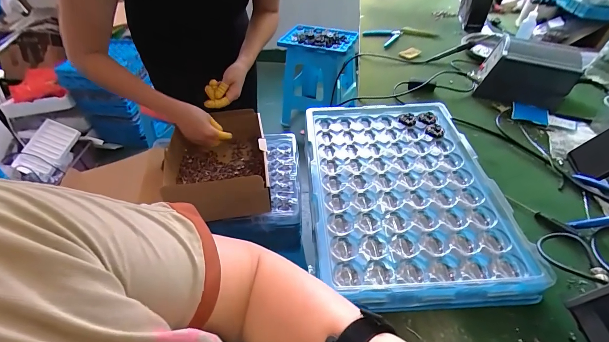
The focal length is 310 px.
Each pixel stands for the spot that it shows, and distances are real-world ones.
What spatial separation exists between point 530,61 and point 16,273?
0.830 m

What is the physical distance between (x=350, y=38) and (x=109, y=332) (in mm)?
1771

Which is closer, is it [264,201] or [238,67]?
[264,201]

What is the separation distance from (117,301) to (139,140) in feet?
6.290

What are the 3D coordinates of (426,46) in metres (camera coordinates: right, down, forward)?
(0.374, -0.383, 0.945)

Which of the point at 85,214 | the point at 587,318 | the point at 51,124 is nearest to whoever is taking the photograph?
the point at 85,214

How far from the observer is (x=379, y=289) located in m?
0.356

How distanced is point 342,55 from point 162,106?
48.11 inches

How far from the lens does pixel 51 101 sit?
1.769 m

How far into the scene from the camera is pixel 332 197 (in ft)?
1.548

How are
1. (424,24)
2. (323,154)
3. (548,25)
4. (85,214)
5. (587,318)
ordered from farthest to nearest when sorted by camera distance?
(424,24) > (548,25) > (323,154) > (587,318) > (85,214)

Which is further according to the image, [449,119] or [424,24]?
[424,24]

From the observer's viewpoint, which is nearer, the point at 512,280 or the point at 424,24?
the point at 512,280

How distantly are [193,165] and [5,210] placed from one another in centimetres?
57.9

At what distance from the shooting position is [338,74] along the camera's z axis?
6.128 feet

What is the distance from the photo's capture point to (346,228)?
436 millimetres

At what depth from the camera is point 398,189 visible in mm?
477

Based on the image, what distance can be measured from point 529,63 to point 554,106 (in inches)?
4.56

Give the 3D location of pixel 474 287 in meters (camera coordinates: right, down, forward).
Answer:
(0.197, 0.135, 0.358)

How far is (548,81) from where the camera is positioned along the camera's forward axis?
2.096ft

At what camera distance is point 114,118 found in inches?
70.91

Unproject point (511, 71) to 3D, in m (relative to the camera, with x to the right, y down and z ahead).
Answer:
(0.442, -0.214, 0.661)

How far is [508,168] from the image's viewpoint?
0.541 m
